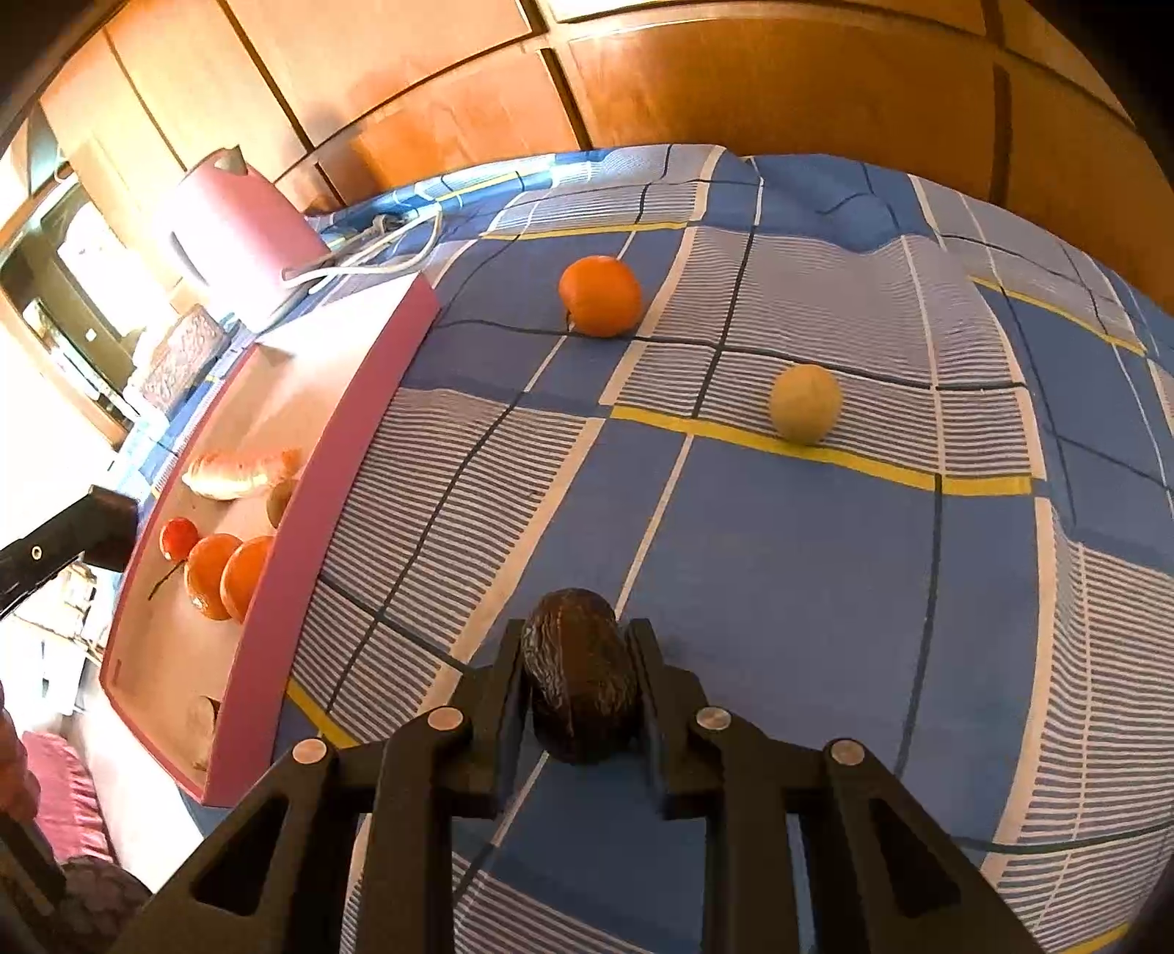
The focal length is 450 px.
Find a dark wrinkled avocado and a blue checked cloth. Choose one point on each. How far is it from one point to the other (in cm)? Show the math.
Dark wrinkled avocado: pixel (582, 672), depth ≈ 9.3 cm
Blue checked cloth: pixel (844, 573), depth ≈ 11.6 cm
Gap in the image plane ≈ 8.0 cm
Depth gap = 11.6 − 9.3 = 2.3 cm
Straight-line distance = √(gap in the image plane² + depth gap²) = √(8.0² + 2.3²) = 8.3 cm
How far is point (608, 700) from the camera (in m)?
0.090
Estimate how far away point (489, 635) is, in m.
0.137
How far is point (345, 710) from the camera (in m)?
0.134
